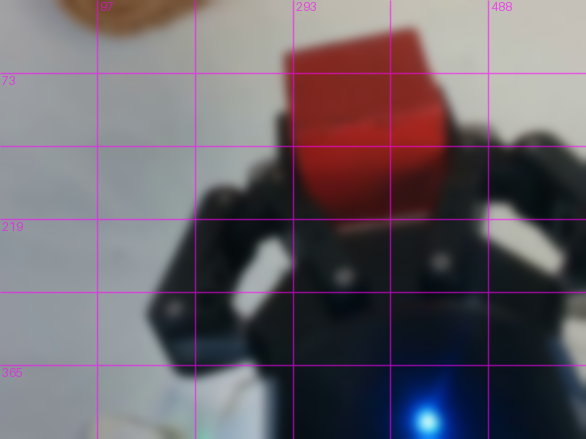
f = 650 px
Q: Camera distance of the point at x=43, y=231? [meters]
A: Approximately 0.560 m.
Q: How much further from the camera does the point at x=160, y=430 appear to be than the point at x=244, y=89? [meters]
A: Approximately 0.297 m.
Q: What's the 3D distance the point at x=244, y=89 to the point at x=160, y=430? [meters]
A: Approximately 0.479 m.
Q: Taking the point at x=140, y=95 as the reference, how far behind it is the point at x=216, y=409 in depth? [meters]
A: Approximately 0.259 m.
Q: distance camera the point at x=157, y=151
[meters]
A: Approximately 0.519 m.
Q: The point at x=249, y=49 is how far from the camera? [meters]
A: Approximately 0.469 m.
